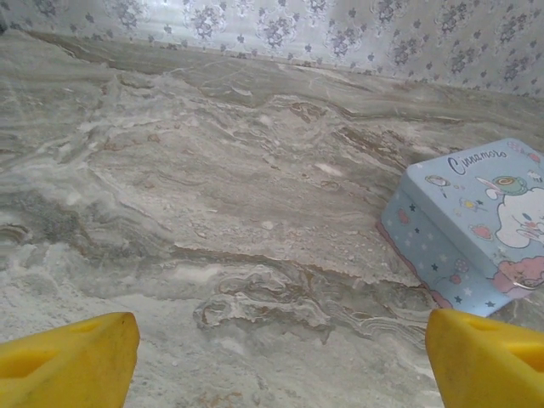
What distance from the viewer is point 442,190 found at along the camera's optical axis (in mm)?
268

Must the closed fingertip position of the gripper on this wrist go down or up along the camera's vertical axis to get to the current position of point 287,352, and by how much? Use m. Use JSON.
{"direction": "down", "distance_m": 0.071}

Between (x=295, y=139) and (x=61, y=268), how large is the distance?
271mm

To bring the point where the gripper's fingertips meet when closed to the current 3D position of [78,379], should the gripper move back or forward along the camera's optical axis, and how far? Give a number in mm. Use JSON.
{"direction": "back", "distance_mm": 25}

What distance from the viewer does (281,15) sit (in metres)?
0.551

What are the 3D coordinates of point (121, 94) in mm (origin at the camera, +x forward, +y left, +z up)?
(400, 180, 132)

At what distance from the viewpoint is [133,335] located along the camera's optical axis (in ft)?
0.303

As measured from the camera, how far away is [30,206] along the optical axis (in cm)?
27.8

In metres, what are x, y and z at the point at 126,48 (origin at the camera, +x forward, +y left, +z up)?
(0.472, 0.206, 0.223)

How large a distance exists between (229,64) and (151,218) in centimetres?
30.0

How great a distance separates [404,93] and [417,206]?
31.8 cm

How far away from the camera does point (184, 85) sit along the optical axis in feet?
1.428

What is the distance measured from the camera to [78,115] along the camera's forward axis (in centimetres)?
36.2

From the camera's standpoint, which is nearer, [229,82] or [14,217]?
[14,217]

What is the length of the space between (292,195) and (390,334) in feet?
0.506

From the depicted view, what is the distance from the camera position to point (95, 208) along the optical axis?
288 mm

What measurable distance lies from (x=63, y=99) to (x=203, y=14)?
0.928 ft

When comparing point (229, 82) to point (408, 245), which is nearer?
point (408, 245)

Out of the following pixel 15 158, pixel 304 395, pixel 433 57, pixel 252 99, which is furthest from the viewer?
pixel 433 57

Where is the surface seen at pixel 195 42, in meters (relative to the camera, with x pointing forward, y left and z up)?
(0.519, 0.118, 0.252)

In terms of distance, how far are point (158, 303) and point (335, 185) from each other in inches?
8.36

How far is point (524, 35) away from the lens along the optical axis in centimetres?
59.7

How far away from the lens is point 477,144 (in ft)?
1.526

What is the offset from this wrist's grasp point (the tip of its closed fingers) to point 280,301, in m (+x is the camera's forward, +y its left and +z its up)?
(0.169, -0.007, -0.042)

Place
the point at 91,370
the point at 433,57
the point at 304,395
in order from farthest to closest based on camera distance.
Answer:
1. the point at 433,57
2. the point at 304,395
3. the point at 91,370

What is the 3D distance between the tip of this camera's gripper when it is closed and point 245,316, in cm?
16.5

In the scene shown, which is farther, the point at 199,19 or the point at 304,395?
the point at 199,19
